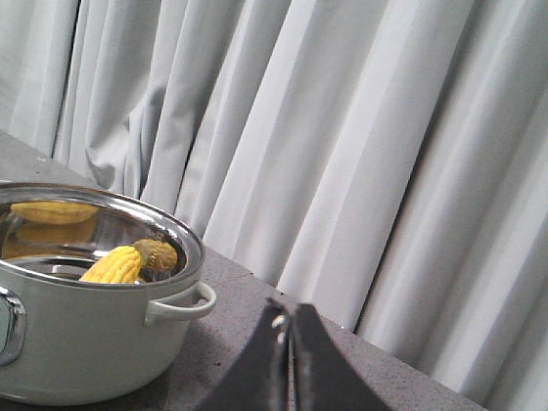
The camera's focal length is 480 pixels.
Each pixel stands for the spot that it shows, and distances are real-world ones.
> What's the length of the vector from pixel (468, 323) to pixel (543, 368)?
around 109 millimetres
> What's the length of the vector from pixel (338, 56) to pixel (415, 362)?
around 498 millimetres
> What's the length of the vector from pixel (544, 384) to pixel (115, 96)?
around 909 millimetres
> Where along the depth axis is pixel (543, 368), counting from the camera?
around 647 millimetres
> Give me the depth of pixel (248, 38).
around 803 millimetres
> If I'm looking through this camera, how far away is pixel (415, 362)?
around 751 millimetres
